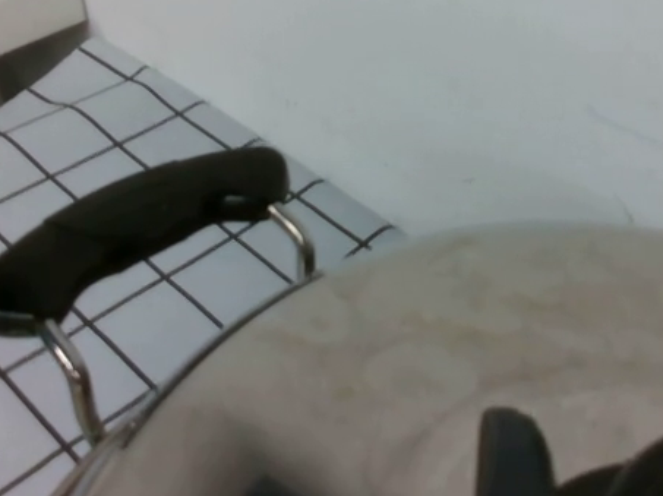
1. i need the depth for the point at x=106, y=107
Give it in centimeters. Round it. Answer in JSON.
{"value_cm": 48}
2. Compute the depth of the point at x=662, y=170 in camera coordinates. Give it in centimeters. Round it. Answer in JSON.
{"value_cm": 30}
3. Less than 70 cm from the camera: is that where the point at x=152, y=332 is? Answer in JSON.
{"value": true}
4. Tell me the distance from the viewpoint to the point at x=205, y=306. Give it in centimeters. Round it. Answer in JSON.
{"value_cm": 38}
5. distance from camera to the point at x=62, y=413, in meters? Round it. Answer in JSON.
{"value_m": 0.34}
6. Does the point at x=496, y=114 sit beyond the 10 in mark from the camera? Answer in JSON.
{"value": true}
